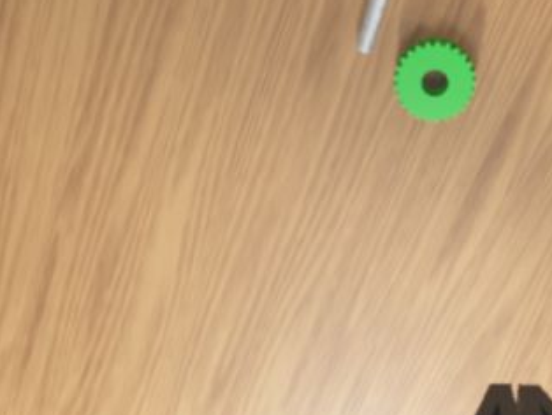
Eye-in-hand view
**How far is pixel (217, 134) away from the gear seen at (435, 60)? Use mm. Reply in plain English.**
Close to 132 mm.

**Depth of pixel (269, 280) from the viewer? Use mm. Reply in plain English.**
I'd estimate 503 mm.

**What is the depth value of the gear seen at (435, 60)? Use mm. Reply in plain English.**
I'd say 415 mm.

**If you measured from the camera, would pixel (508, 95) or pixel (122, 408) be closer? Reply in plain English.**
It looks like pixel (508, 95) is nearer.

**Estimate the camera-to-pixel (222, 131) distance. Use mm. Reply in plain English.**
469 mm or so.

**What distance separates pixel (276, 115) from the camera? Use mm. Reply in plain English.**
Roughly 459 mm.

